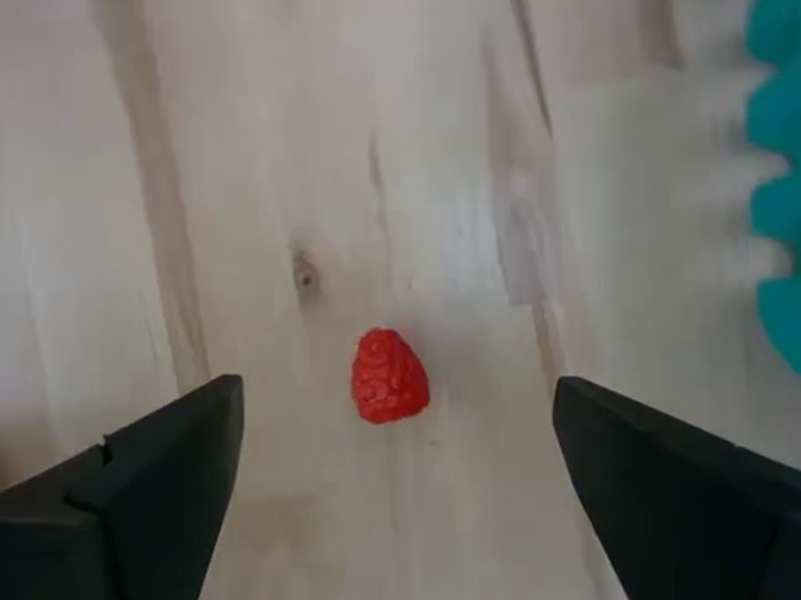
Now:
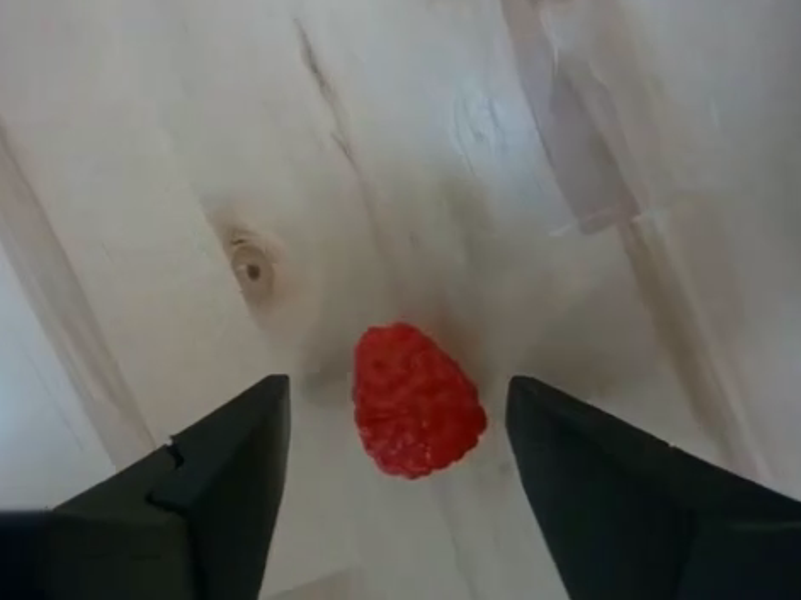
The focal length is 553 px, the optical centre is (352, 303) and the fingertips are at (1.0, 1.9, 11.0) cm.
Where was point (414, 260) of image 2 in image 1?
[406, 297]
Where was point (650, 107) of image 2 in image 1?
[562, 244]
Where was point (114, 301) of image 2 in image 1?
[212, 279]
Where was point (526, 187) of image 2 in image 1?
[483, 270]
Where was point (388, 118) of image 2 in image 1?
[411, 210]
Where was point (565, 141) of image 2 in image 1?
[511, 250]
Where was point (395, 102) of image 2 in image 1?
[418, 202]
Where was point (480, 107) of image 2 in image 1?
[465, 218]
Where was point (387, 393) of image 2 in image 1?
[372, 369]
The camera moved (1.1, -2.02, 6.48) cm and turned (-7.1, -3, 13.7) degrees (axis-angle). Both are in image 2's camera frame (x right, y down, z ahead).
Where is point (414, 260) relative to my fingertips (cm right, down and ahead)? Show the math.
Same point in image 1: (406, 297)
Lens distortion: small
With the camera's turn undone = (406, 297) rotated by (7.1, 3, -13.7) degrees = (425, 212)
Disparity in y = 212 - 260 = -48 px
Pixels from centre = 212 - 303 = -91 px
Depth = (focal length · move down - pixels from centre · move ahead) / disparity = (553 · (-2.02) - (-91) · 6.48) / (-48) = (-1117.06 - (-589.68)) / (-48) = -527.38 / (-48) = 11.0 cm
Right of the camera = (x - centre x) · depth / focal length = (414 - 352) · 11.0 / 553 = 1.2 cm
Down from the camera = (y - centre y) · depth / focal length = (260 - 303) · 11.0 / 553 = -0.9 cm
Offset = (right, down, depth) - fingertips = (1.2, -0.9, 11.0) - (1.0, 1.9, 11.0) = (0.2, -2.8, 0.0) cm
Between the fingers? no
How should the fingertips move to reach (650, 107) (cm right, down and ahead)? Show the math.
Same point in image 1: (562, 244)
Lens distortion: small
With the camera's turn undone = (562, 244) rotated by (7.1, 3, -13.7) degrees = (572, 117)
Disparity in x = 572 - 650 = -78 px
Pixels from centre = 572 - 352 = 220 px
Depth = (focal length · move right - pixels from centre · move ahead) / disparity = (553 · 1.1 - 220 · 6.48) / (-78) = (608.3 - 1425.6) / (-78) = -817.3 / (-78) = 10.5 cm
Right of the camera = (x - centre x) · depth / focal length = (650 - 352) · 10.5 / 553 = 5.7 cm
Down from the camera = (y - centre y) · depth / focal length = (107 - 303) · 10.5 / 553 = -3.7 cm
Offset = (right, down, depth) - fingertips = (5.7, -3.7, 10.5) - (1.0, 1.9, 11.0) = (4.7, -5.6, -0.5) cm
Between the fingers? no
